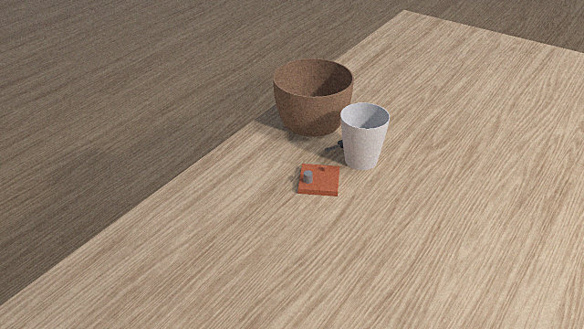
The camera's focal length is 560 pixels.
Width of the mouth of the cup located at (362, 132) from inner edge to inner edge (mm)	79
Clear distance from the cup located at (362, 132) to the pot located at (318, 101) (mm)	38
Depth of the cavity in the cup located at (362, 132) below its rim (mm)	90
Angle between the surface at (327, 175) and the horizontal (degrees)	1
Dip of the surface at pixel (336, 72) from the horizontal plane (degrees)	88
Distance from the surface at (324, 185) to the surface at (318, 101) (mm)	156
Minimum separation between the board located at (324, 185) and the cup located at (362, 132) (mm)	20
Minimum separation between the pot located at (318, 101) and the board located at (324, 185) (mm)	89
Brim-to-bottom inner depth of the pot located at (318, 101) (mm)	89
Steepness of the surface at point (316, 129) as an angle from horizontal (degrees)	71
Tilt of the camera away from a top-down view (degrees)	53
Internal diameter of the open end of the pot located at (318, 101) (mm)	143
